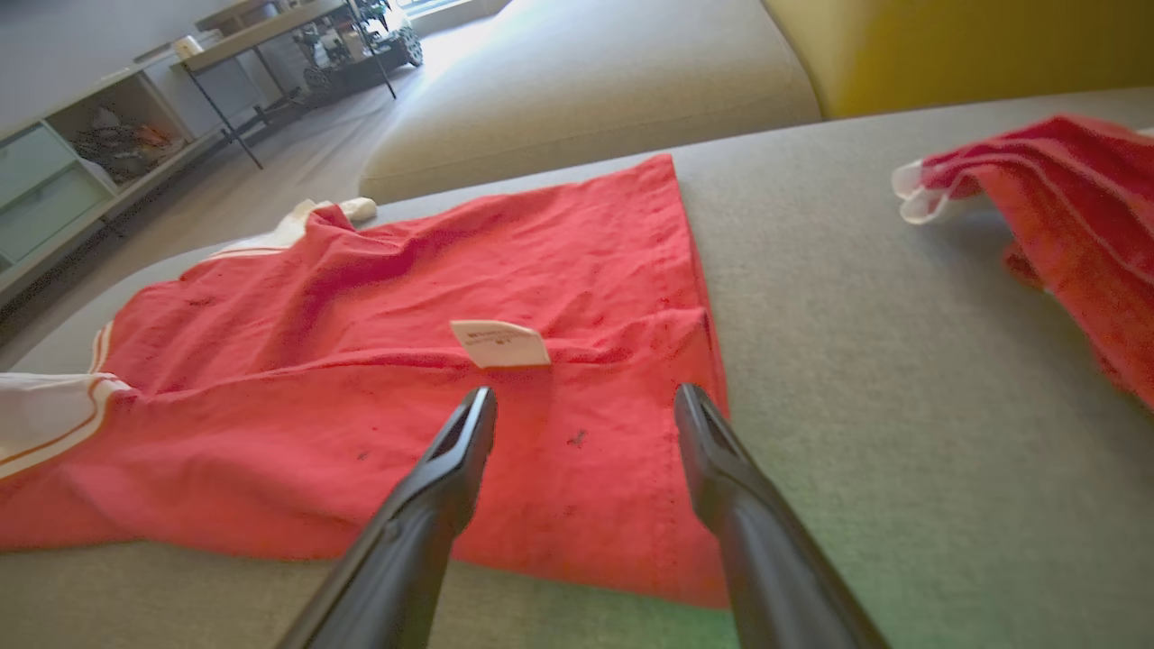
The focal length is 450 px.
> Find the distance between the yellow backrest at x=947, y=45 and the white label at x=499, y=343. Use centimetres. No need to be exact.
43 centimeters.
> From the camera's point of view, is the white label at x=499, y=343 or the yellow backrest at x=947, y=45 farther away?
The yellow backrest.
